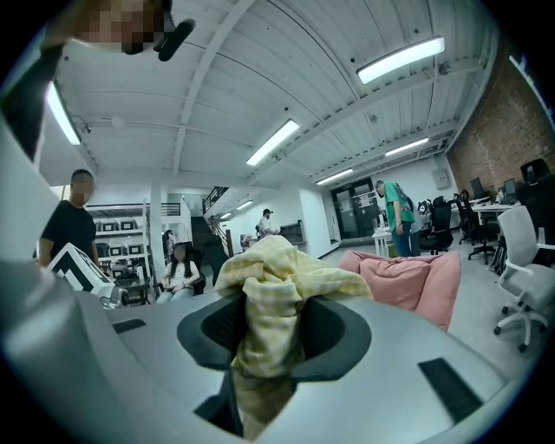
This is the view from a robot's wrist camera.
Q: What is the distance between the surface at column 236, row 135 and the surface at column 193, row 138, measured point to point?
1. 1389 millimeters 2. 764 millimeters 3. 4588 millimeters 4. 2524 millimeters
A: 2
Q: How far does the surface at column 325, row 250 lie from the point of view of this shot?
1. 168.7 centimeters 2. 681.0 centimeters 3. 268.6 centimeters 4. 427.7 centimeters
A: 4
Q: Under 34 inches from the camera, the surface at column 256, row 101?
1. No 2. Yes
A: 1
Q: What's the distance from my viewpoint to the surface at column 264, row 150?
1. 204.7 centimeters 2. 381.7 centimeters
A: 1
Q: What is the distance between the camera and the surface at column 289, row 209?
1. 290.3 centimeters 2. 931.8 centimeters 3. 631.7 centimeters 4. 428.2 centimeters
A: 4
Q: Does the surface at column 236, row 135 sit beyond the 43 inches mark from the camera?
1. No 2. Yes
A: 2
